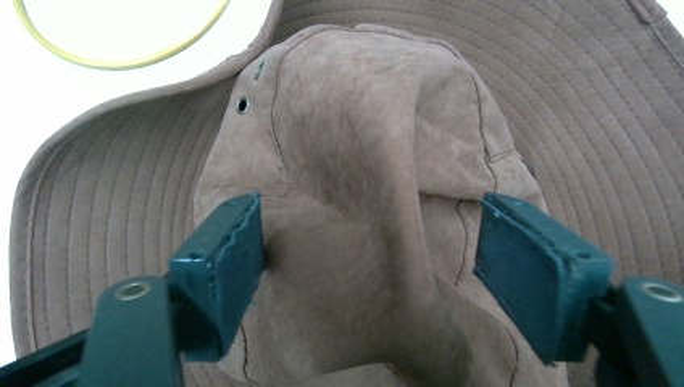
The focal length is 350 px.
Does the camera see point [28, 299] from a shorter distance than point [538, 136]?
yep
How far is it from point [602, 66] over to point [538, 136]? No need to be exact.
5 centimeters
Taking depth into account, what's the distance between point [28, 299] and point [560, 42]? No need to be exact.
32 centimeters
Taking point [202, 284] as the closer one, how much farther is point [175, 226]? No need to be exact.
13 centimeters
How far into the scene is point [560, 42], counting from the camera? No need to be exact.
21 centimeters
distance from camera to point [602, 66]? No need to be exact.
20 centimeters
